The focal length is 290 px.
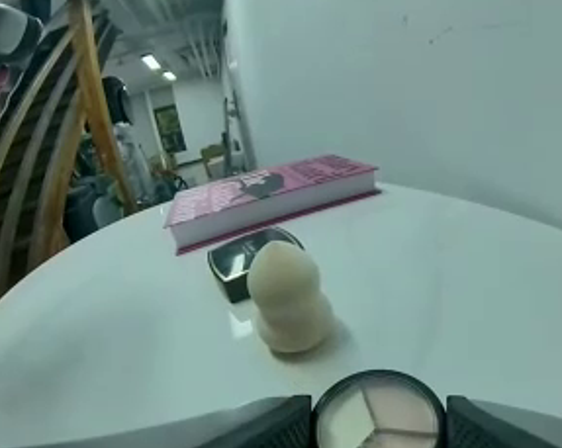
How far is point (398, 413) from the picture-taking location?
0.293 ft

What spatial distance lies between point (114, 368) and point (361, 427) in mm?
161

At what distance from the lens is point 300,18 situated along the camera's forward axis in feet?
2.45

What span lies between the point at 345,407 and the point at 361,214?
0.741 feet

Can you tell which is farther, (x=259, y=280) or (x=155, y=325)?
(x=155, y=325)

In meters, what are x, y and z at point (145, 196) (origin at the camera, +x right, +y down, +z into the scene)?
(-1.474, -0.307, 3.309)

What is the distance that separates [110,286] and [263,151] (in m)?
1.91

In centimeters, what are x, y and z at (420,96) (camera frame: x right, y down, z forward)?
(17.2, -17.3, 34.6)

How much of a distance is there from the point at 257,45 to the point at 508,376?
1697 millimetres

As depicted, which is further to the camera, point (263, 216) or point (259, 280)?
point (263, 216)

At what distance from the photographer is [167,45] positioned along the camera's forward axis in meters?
4.08

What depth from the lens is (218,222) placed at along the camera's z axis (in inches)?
12.45

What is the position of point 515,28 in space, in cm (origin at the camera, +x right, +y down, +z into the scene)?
(18.9, -18.3, 18.3)

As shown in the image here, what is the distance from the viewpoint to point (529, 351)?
9.9 cm

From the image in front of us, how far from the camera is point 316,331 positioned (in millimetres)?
141

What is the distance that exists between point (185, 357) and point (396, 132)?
1.339 feet

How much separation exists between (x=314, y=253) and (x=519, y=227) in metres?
0.18

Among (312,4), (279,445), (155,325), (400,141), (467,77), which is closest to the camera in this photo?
(279,445)

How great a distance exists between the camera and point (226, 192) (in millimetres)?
373

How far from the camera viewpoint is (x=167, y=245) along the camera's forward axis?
34.8cm

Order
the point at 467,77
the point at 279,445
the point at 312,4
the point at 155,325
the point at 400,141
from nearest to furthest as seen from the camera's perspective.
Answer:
1. the point at 279,445
2. the point at 155,325
3. the point at 467,77
4. the point at 400,141
5. the point at 312,4

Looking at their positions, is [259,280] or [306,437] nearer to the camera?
[306,437]

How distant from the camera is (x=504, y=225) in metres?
0.21
